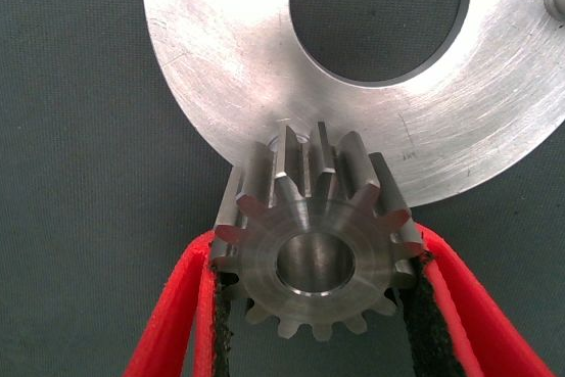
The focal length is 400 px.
Q: How wide is the gear from the gripper's point of view? No need to be exact.
A: Roughly 4cm.
Q: I'm trying to figure out if the gear or the disc is closer to the camera. Which?
A: The closer one is the gear.
